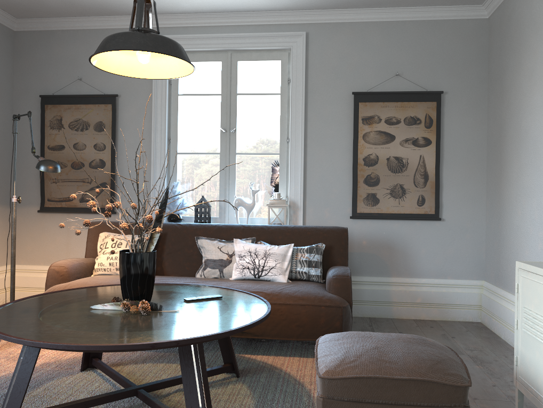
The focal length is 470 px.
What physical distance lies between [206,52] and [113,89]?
96 cm

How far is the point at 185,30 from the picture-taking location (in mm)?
4451

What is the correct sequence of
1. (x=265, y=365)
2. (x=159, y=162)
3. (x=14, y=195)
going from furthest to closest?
(x=159, y=162) > (x=14, y=195) > (x=265, y=365)

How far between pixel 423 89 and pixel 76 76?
3.28 meters

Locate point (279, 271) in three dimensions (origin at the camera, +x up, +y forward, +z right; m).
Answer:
(-0.48, 3.39, 0.06)

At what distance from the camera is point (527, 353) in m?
2.03

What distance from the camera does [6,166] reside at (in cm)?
457

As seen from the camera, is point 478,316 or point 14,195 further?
point 478,316

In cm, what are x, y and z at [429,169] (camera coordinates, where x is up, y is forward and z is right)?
(31, 416, 139)

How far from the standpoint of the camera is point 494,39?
4.00m

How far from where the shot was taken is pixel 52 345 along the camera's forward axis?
169cm

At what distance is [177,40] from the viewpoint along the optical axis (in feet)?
14.6

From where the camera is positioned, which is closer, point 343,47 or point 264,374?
point 264,374

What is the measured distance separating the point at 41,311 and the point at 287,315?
1.43 meters

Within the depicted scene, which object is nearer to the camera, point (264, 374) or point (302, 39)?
point (264, 374)

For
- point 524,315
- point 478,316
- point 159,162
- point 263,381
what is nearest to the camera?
point 524,315

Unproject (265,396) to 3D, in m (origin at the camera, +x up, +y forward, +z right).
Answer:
(-0.98, 2.43, -0.03)

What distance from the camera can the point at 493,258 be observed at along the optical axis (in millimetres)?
3948

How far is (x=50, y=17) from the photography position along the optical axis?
451cm

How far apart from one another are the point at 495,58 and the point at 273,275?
260 cm

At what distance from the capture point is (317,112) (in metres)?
4.31

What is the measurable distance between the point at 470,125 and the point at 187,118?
8.45 feet

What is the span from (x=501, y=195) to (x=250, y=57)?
2499 millimetres
